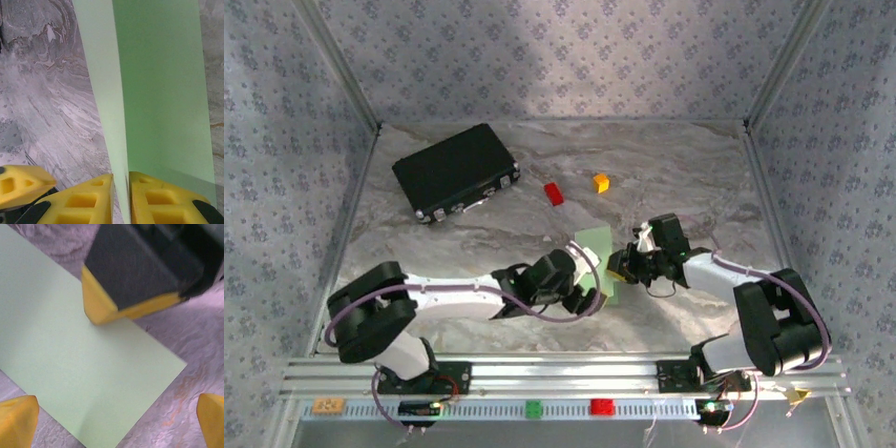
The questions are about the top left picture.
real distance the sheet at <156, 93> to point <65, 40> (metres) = 0.13
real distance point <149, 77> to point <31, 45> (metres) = 0.24
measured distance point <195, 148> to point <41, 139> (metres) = 0.38
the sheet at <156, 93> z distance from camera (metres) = 0.10
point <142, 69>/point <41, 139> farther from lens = point <41, 139>
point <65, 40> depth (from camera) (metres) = 0.18
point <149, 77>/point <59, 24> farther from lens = point <59, 24>
